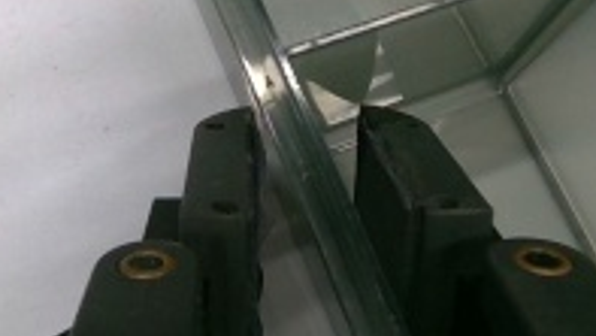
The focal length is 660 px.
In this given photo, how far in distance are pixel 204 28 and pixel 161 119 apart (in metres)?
0.020

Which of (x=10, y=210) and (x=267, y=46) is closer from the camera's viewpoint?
(x=267, y=46)

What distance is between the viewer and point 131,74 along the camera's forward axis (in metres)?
0.118

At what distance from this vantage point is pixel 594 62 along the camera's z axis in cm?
10.0

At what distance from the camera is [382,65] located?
8.8 cm

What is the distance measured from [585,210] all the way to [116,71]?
86 mm

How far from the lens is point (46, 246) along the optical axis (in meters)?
0.107

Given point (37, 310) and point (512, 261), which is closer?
point (512, 261)

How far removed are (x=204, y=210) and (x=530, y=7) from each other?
0.181ft

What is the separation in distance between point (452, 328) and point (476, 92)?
0.192ft

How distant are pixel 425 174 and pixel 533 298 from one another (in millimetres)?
22

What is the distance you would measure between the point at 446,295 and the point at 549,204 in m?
0.052

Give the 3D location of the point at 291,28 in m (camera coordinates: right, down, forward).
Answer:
(-0.001, -0.026, 0.124)

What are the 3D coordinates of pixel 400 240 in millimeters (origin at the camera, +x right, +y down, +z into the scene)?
(12, 8, 77)

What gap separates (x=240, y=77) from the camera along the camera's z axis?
0.115 metres

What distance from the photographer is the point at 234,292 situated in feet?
0.234

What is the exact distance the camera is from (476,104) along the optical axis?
0.400ft

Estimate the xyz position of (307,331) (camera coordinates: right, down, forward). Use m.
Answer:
(0.001, 0.027, 0.108)

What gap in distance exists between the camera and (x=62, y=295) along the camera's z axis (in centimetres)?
10.5

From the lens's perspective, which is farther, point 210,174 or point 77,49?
point 77,49

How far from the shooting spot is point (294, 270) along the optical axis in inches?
4.35
